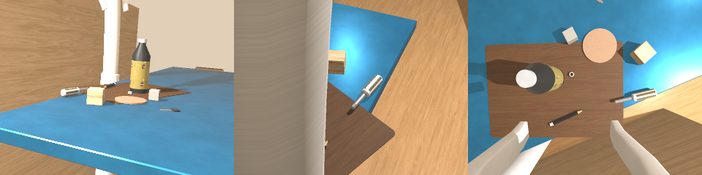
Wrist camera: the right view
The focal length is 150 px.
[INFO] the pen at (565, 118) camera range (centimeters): 43
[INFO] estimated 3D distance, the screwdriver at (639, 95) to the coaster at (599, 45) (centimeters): 18
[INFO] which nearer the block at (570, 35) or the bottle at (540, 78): bottle
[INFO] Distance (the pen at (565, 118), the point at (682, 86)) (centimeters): 117
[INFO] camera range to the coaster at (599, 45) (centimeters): 41
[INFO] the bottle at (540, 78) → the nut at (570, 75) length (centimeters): 16
